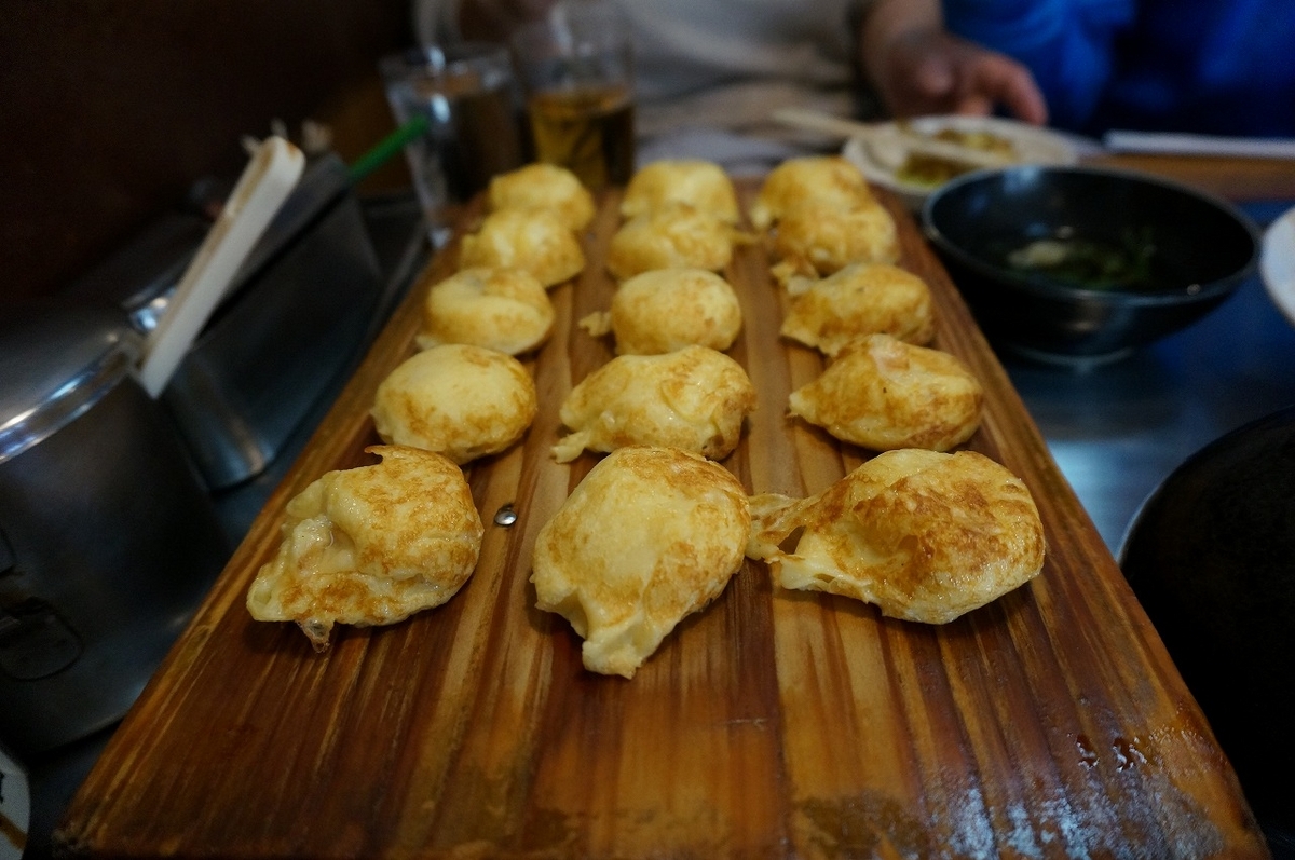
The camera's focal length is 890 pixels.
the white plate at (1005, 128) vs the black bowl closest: The black bowl.
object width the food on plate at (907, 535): 41 mm.
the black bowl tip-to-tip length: 120 mm.
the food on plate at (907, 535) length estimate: 72 mm.
